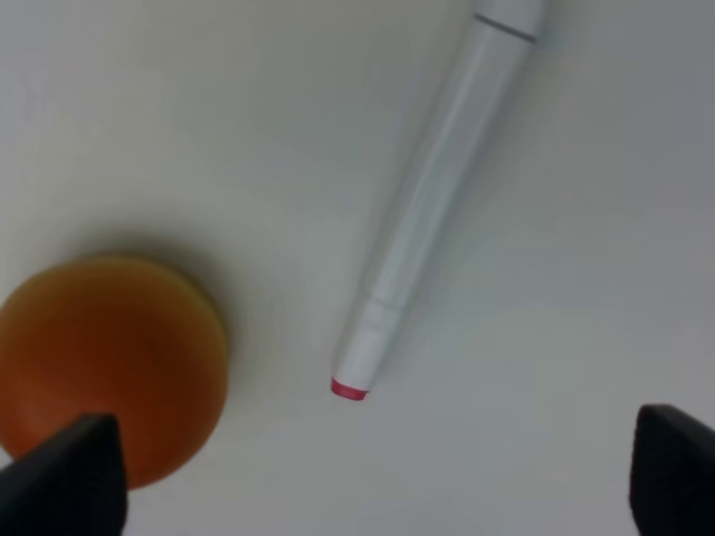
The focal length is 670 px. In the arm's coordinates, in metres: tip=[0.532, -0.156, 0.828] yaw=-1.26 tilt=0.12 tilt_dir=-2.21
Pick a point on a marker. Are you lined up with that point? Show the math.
Marker: pixel (431, 213)
Where the gripper would land: (345, 212)
Offset right in the picture ≈ 0.026 m
Offset up in the picture ≈ 0.002 m
Picture right, in the arm's axes = (cos(yaw), sin(yaw)) = (cos(-1.26), sin(-1.26)) = (0.306, -0.952)
Picture up, in the arm's axes = (-sin(yaw), cos(yaw)) = (0.952, 0.306)
Move = offset right × picture right + offset up × picture up = 0.026 × (0.306, -0.952) + 0.002 × (0.952, 0.306) = (0.010, -0.024) m
Target = tip + move = (0.532, -0.156) + (0.010, -0.024) = (0.542, -0.180) m
Length of the move = √(0.010² + (-0.024)²) = 0.026 m
Lined up (within 0.02 m)? 0.026 ≥ 0.02, so no
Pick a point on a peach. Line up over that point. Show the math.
Peach: pixel (107, 363)
Where the gripper would land: (345, 212)
Offset right in the picture ≈ -0.065 m
Offset up in the picture ≈ -0.018 m
Picture right, in the arm's axes = (cos(yaw), sin(yaw)) = (cos(-1.26), sin(-1.26)) = (0.306, -0.952)
Picture up, in the arm's axes = (-sin(yaw), cos(yaw)) = (0.952, 0.306)
Move = offset right × picture right + offset up × picture up = -0.065 × (0.306, -0.952) + (-0.018) × (0.952, 0.306) = (-0.037, 0.056) m
Target = tip + move = (0.532, -0.156) + (-0.037, 0.056) = (0.495, -0.100) m
Length of the move = √((-0.037)² + 0.056²) = 0.067 m
Lined up already (within 0.02 m)? 0.067 ≥ 0.02, so no
